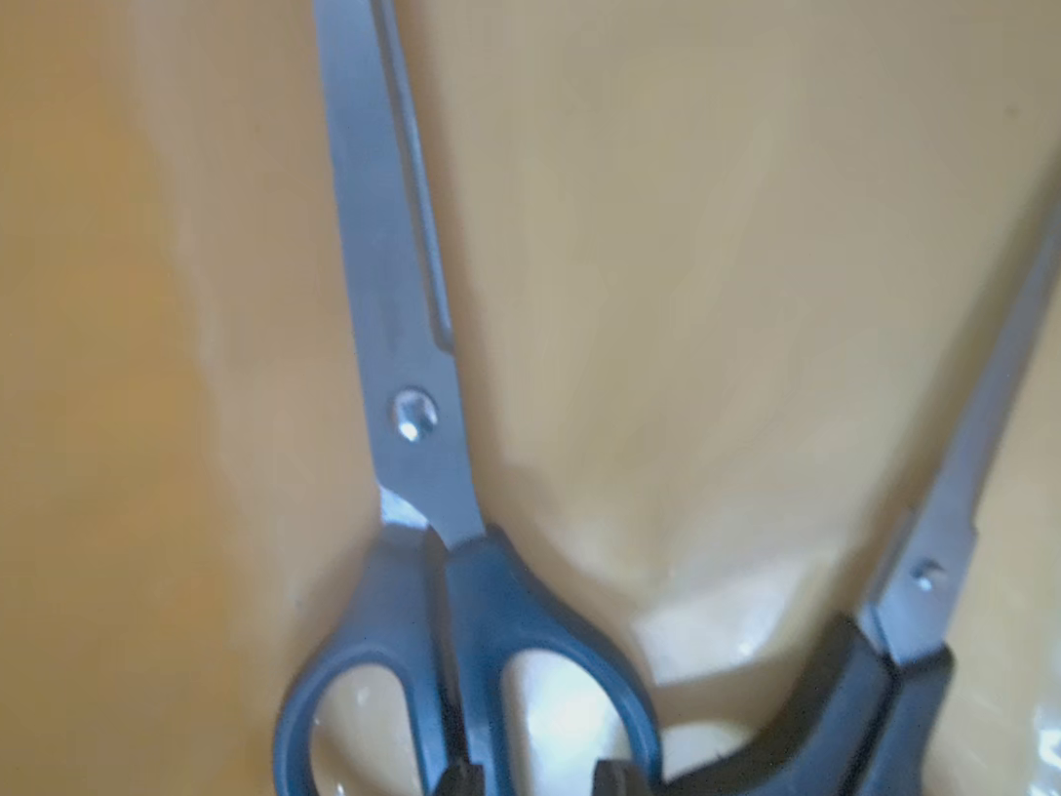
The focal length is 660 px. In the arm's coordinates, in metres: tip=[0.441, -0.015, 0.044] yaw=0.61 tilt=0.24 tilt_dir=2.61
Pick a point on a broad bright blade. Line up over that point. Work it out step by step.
Broad bright blade: pixel (386, 221)
Going straight down, the gripper lands at: (561, 668)
Gap right in the picture ≈ -0.026 m
Gap up in the picture ≈ 0.072 m
Picture right, in the arm's axes = (cos(yaw), sin(yaw)) = (cos(0.61), sin(0.61)) = (0.820, 0.573)
Picture up, in the arm's axes = (-sin(yaw), cos(yaw)) = (-0.573, 0.820)
Move = gap right · picture right + gap up · picture up = -0.026 · (0.820, 0.573) + 0.072 · (-0.573, 0.820) = (-0.063, 0.044) m
Goal = tip + move = (0.441, -0.015) + (-0.063, 0.044) = (0.378, 0.029) m
Distance to move = √((-0.063)² + 0.044²) = 0.077 m
Already lined up (within 0.02 m)? 0.077 ≥ 0.02, so no
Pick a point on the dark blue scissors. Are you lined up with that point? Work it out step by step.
Dark blue scissors: pixel (451, 608)
Going straight down, the gripper lands at: (561, 668)
Gap right in the picture ≈ -0.019 m
Gap up in the picture ≈ 0.012 m
Picture right, in the arm's axes = (cos(yaw), sin(yaw)) = (cos(0.61), sin(0.61)) = (0.820, 0.573)
Picture up, in the arm's axes = (-sin(yaw), cos(yaw)) = (-0.573, 0.820)
Move = gap right · picture right + gap up · picture up = -0.019 · (0.820, 0.573) + 0.012 · (-0.573, 0.820) = (-0.022, -0.001) m
Goal = tip + move = (0.441, -0.015) + (-0.022, -0.001) = (0.419, -0.016) m
Distance to move = √((-0.022)² + (-0.001)²) = 0.022 m
Lined up (within 0.02 m)? 0.022 ≥ 0.02, so no
